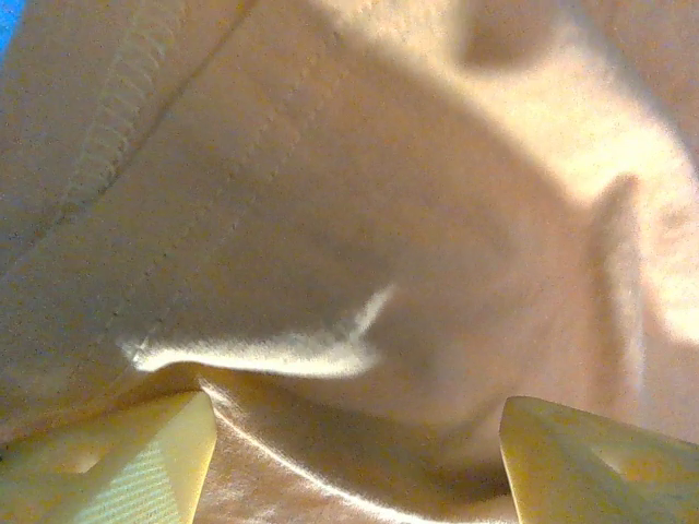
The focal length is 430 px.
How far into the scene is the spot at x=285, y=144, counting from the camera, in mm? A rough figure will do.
about 88 millimeters
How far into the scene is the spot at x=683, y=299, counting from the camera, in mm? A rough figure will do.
about 137 millimeters
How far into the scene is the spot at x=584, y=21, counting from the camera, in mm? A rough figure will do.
about 104 millimeters
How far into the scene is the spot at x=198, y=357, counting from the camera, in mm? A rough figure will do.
about 91 millimeters
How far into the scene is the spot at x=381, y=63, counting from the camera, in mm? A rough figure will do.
about 91 millimeters
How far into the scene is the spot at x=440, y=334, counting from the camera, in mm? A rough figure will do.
about 109 millimeters
